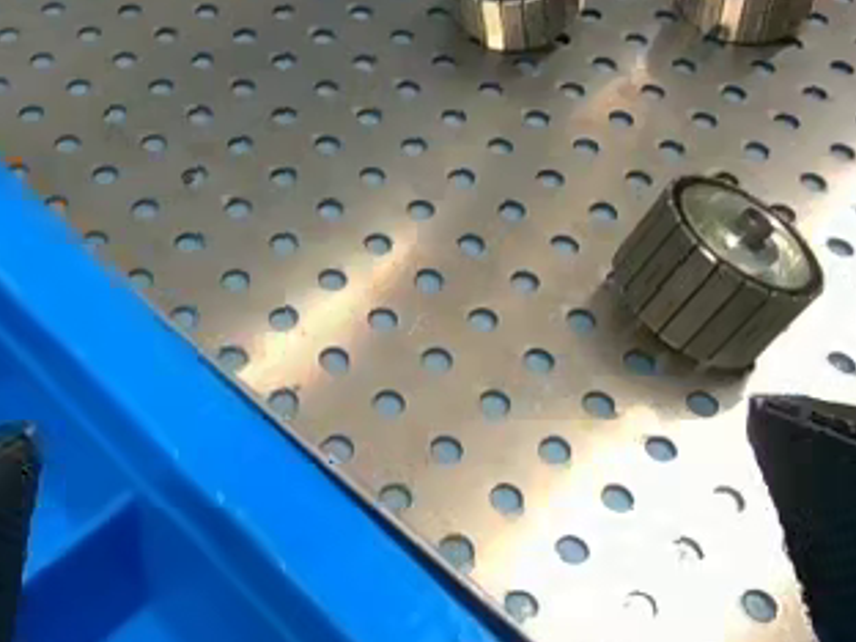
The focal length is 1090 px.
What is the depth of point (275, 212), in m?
0.274
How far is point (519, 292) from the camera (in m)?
0.259
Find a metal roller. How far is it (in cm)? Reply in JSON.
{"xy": [714, 272], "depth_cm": 22.3}
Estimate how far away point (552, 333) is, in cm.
25.0
